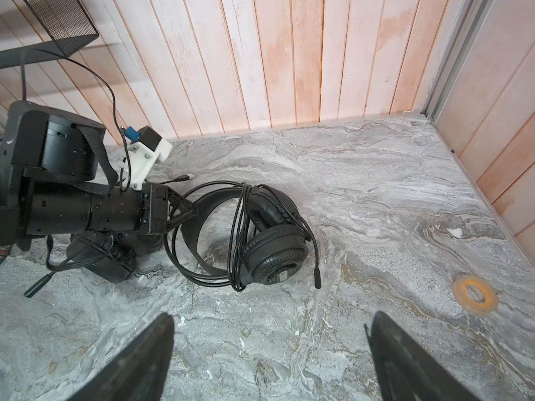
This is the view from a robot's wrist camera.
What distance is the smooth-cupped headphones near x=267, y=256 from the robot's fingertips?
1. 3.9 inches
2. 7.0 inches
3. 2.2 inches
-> 2. 7.0 inches
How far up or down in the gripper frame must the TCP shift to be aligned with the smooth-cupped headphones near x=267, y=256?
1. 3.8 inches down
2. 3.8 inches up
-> 1. 3.8 inches down
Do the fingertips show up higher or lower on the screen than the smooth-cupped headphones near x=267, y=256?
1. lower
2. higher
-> 1. lower
